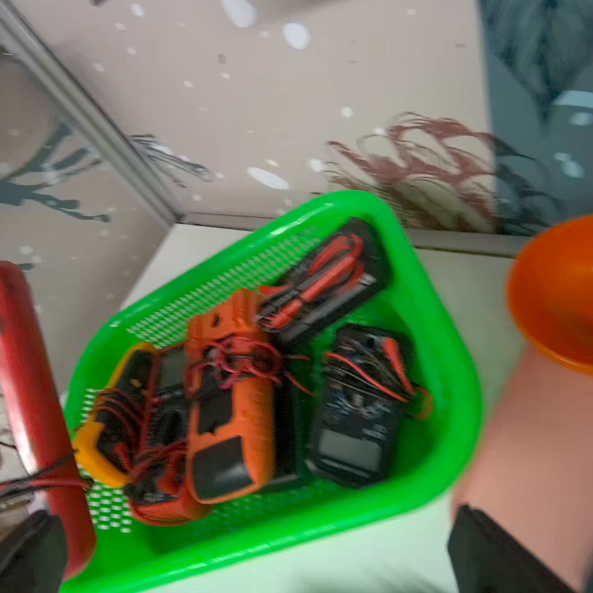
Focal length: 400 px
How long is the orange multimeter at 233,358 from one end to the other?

16.3 cm

